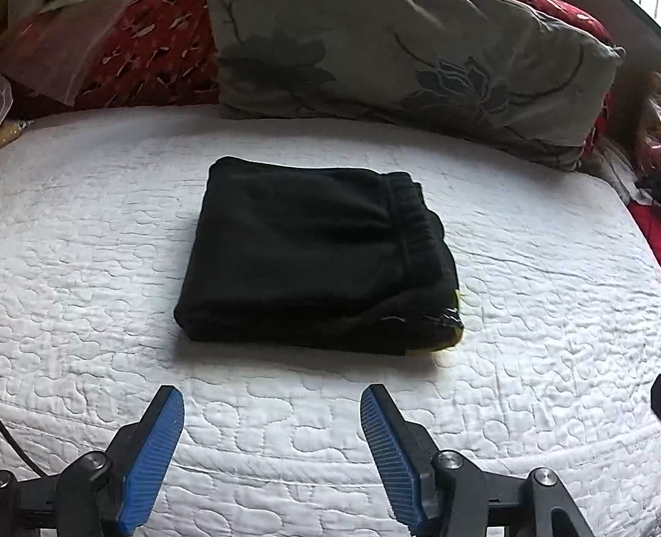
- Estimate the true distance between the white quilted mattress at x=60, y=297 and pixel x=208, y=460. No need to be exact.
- Estimated: 18 centimetres.
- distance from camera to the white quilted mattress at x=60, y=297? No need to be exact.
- I'd say 22 centimetres.
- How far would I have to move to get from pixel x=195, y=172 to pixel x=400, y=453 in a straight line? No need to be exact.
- Estimated: 35 centimetres.
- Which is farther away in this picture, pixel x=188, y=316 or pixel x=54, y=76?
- Pixel x=54, y=76.
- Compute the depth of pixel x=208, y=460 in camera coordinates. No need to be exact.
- Around 17 centimetres.
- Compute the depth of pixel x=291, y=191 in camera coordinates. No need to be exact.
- 25 centimetres or so.
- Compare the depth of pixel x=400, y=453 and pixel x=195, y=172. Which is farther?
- The more distant is pixel x=195, y=172.
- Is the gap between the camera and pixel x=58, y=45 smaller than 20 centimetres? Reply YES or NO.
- NO
